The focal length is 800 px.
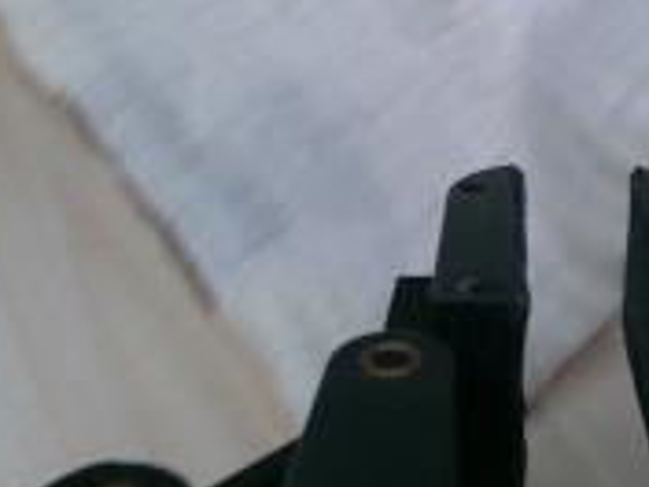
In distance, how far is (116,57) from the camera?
18.5 cm

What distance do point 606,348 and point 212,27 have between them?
112mm

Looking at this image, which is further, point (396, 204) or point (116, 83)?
point (116, 83)

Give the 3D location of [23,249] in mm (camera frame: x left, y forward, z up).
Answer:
(55, 167, 0)

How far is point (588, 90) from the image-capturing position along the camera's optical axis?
153mm

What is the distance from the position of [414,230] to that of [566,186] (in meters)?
0.03

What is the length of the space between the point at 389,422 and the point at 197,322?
9.5 centimetres

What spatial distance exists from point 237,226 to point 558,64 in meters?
0.07

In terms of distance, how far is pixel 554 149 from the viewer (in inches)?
5.89

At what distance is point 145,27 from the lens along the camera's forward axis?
18.8cm

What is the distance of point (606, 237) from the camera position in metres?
0.13

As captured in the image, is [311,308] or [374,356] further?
[311,308]

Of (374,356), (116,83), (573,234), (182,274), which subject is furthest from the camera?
(116,83)

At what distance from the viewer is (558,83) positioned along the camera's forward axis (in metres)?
0.15

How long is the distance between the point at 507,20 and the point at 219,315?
0.283ft

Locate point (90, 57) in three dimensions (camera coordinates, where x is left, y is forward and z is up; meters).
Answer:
(0.050, 0.187, 0.041)

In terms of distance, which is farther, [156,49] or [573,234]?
[156,49]

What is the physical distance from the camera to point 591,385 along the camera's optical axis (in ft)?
0.43

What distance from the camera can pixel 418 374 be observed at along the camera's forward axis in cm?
6.7

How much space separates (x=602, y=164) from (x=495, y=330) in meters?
0.09

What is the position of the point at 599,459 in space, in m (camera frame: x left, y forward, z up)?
(-0.045, 0.128, -0.036)

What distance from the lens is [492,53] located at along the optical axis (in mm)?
167

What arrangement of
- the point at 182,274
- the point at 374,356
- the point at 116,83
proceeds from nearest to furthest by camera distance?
the point at 374,356 → the point at 182,274 → the point at 116,83
